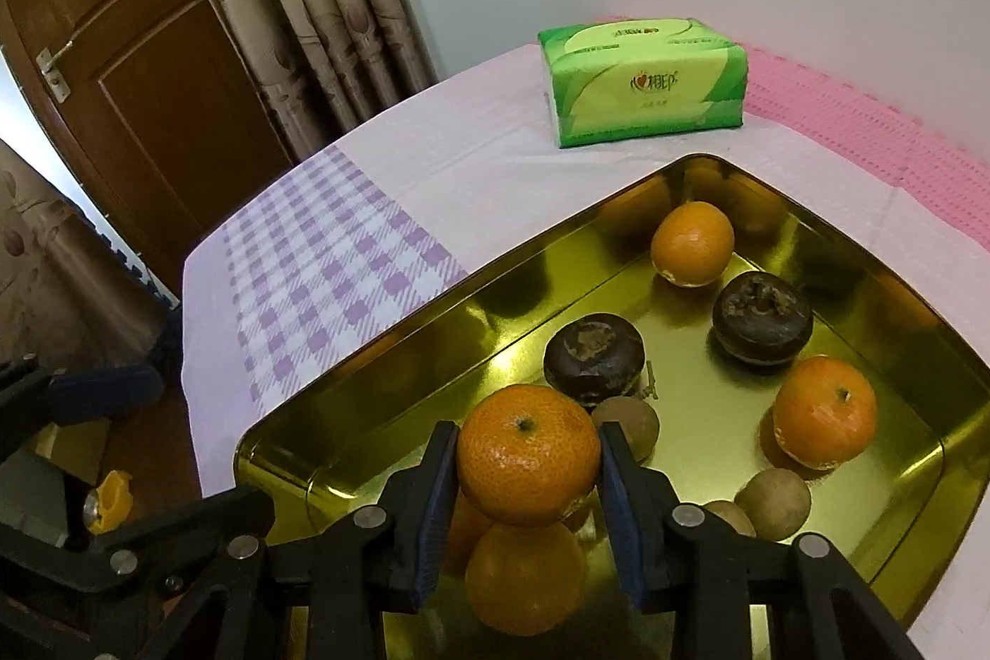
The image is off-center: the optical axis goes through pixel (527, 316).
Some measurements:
(1) Please provide the camera-relative position of the tangerine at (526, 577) as an (x, y, z) triple in centimeters, using the convention x right, y down, z forward.
Solution: (0.0, 7.1, 10.7)
